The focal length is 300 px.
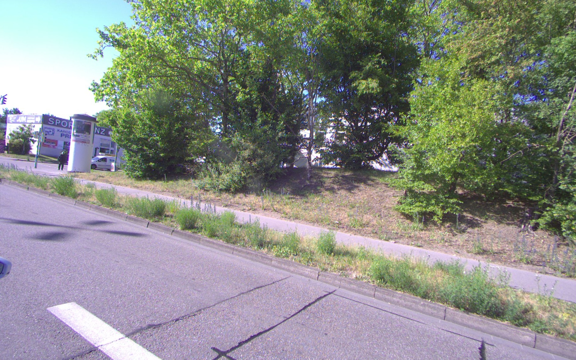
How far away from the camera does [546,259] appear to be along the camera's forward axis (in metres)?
7.05

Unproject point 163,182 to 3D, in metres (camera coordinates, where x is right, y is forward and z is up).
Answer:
(-6.96, 16.34, 0.31)

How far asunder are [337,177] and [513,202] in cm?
692

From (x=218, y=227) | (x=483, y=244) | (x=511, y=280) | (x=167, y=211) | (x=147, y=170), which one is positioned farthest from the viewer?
(x=147, y=170)

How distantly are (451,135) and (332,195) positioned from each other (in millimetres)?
5104

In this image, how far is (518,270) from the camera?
691cm

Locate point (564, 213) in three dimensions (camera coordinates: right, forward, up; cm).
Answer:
(693, 746, -62)

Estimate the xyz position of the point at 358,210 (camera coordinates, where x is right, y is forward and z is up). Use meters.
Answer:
(2.59, 11.15, -0.82)

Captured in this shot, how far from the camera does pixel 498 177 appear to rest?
8.85 m

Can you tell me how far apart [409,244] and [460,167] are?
2991 millimetres

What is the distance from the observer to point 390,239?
28.8 feet

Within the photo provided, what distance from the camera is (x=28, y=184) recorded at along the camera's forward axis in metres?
12.5

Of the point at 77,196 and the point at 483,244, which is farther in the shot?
the point at 77,196

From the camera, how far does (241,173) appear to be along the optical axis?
13606 mm

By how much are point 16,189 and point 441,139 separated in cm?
1610

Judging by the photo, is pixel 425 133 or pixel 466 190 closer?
pixel 425 133

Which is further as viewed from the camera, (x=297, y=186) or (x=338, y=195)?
(x=297, y=186)

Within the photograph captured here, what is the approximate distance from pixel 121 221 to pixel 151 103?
12818 mm

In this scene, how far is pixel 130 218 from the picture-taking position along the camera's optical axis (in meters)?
8.27

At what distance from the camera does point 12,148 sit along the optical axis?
42.6m

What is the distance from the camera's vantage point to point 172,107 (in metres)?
18.7

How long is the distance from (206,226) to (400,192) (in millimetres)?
8298

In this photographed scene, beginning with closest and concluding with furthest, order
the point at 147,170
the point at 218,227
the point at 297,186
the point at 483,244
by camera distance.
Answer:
1. the point at 218,227
2. the point at 483,244
3. the point at 297,186
4. the point at 147,170
